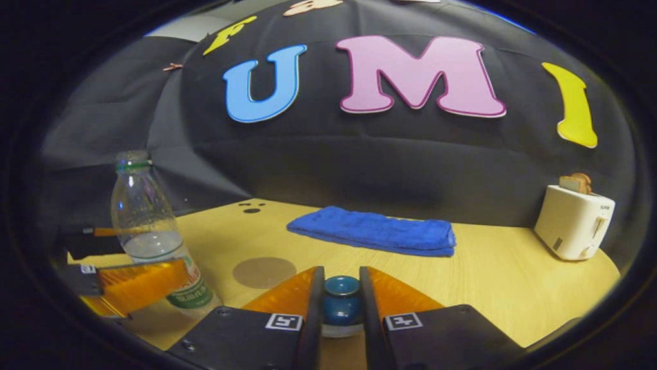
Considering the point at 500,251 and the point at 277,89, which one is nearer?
the point at 500,251

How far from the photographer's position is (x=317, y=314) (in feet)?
0.24

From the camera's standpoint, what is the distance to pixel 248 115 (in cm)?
55.8

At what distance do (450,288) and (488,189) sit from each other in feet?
1.03

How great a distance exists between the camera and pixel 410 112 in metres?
0.38

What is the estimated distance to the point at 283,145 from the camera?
557 mm

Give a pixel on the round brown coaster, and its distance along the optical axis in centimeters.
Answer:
[264,272], 25.7 centimeters

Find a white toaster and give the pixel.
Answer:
[573,221]

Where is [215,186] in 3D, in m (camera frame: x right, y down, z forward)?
(-0.468, -0.008, 0.703)

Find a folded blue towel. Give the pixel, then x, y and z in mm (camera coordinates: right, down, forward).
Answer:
(375,232), at (95, 106, 374)

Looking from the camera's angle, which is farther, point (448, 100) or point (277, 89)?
point (277, 89)

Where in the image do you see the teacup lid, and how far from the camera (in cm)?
[341,289], 11.3 cm

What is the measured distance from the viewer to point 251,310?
64 millimetres

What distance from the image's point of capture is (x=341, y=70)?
1.335 ft

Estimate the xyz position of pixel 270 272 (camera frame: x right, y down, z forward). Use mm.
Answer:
(-91, 147, 258)

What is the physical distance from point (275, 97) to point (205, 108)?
33.2cm

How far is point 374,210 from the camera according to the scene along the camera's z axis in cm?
51.0

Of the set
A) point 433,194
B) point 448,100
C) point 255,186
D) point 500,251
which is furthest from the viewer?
point 255,186

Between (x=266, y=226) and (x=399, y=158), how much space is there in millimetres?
364

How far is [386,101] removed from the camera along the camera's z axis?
39.5cm

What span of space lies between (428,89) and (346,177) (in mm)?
335
